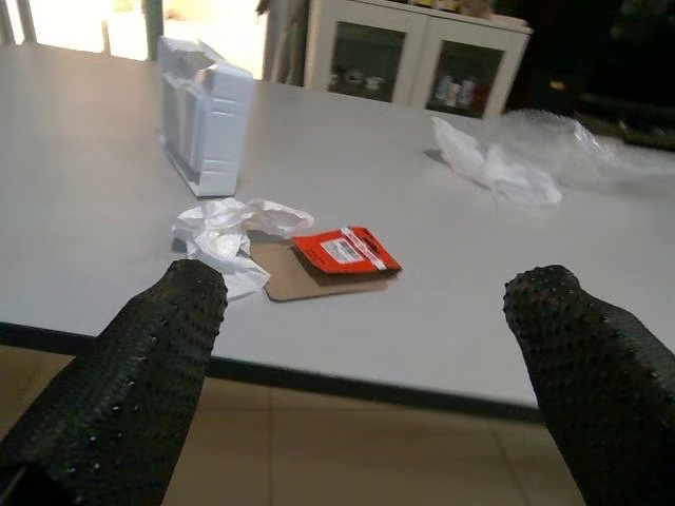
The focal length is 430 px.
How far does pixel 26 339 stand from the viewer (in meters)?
0.204

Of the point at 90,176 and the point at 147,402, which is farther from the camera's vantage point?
the point at 90,176

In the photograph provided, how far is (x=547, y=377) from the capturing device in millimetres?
84

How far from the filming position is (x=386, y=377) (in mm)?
213

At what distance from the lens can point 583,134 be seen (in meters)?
0.499

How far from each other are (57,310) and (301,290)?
12.8cm

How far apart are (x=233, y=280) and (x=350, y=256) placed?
0.078m

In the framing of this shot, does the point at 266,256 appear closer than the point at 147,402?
No

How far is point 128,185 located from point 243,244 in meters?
0.134

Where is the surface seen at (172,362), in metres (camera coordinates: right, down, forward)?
(-0.027, 0.018, 0.069)

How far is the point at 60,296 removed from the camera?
8.71 inches

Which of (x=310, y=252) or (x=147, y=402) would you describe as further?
(x=310, y=252)

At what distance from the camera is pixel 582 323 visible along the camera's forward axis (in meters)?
0.075

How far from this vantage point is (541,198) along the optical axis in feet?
1.505

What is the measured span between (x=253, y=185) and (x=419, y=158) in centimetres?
24.0

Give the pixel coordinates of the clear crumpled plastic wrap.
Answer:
(528, 153)

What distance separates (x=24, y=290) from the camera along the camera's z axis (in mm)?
221

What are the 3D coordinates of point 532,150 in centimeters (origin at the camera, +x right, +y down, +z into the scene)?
(26.2, -13.5, 56.4)
